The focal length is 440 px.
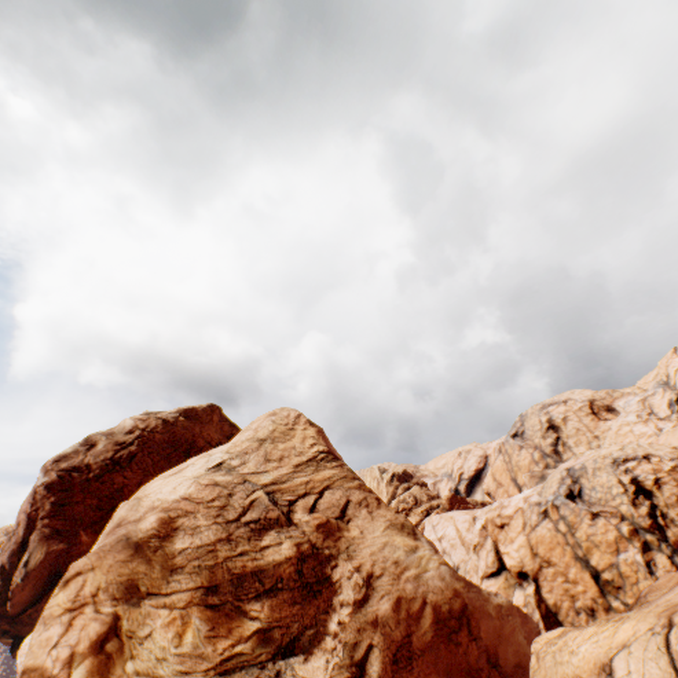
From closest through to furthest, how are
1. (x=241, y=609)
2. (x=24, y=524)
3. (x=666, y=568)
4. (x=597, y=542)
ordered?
1. (x=241, y=609)
2. (x=666, y=568)
3. (x=597, y=542)
4. (x=24, y=524)

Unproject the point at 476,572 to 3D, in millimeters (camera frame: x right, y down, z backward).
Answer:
(15781, 27169, -48891)

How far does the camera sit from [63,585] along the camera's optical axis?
23.5 metres

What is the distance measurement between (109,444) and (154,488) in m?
21.4

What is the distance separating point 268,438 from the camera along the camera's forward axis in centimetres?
3528

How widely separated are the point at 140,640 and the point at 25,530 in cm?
2800

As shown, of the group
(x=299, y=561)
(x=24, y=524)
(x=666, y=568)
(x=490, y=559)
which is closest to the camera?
(x=299, y=561)

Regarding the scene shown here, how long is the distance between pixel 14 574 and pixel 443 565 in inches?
1575

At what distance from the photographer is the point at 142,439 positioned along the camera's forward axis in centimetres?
4845

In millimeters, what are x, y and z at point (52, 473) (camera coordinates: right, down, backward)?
(-28553, 13698, -43072)

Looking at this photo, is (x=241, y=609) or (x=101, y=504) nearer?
(x=241, y=609)

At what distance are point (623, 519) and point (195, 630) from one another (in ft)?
116

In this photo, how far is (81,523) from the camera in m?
40.7

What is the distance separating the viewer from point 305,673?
1993 centimetres

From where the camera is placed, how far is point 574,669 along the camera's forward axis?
13.5m

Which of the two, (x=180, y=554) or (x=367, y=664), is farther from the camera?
(x=180, y=554)

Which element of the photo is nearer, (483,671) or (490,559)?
(483,671)

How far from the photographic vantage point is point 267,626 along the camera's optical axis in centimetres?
2172

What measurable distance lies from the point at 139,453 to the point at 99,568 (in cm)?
2467

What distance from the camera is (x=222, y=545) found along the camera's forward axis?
78.4ft

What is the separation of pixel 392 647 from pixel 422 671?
1772mm

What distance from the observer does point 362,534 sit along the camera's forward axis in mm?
27045

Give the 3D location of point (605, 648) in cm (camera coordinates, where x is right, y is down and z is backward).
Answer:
(810, 948, -1277)
